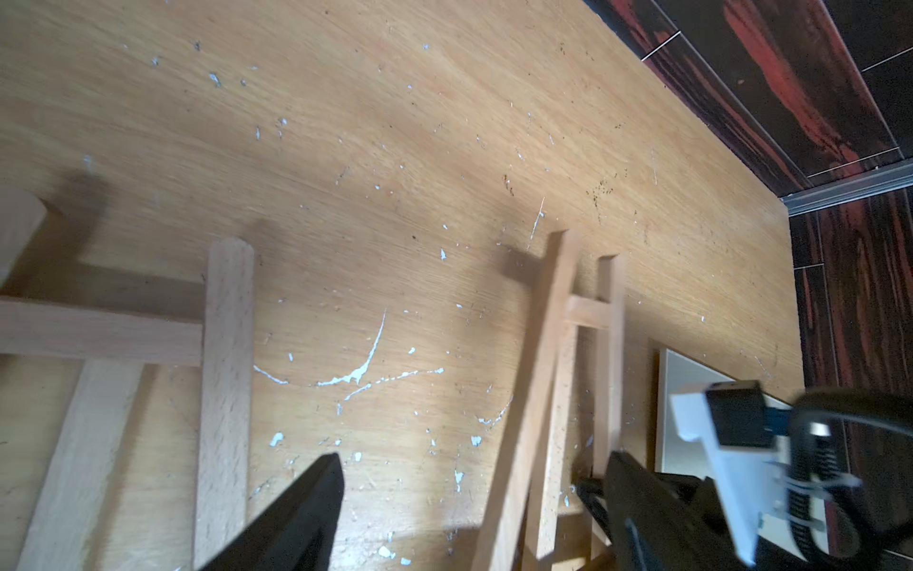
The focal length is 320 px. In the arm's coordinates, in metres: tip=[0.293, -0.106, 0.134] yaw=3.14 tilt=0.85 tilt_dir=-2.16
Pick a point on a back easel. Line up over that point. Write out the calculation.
Back easel: pixel (530, 457)
Where the gripper would land: (359, 413)
Offset right in the picture ~ 0.104 m
Offset up in the picture ~ -0.029 m
Picture right, in the arm's axes = (cos(yaw), sin(yaw)) = (cos(3.14), sin(3.14)) = (-1.000, 0.002)
Picture up, in the arm's axes = (-sin(yaw), cos(yaw)) = (-0.002, -1.000)
Move = offset right * picture right + offset up * picture up = 0.104 * (-1.000, 0.002) + (-0.029) * (-0.002, -1.000) = (-0.104, 0.029) m
New position = tip + move = (0.293, -0.106) + (-0.104, 0.029) = (0.189, -0.077) m
Distance to move = sqrt((-0.104)**2 + 0.029**2) = 0.108 m
Lined up before moving (within 0.02 m)? 0.108 >= 0.02, so no
